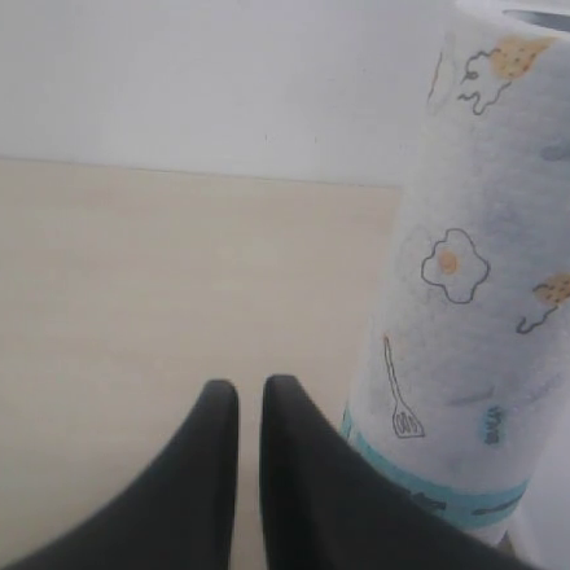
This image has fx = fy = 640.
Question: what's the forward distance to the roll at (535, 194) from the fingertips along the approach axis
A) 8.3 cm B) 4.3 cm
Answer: A) 8.3 cm

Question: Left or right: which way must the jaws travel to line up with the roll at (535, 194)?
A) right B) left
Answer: A) right

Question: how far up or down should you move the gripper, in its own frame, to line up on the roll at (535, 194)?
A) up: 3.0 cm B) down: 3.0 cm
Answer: A) up: 3.0 cm

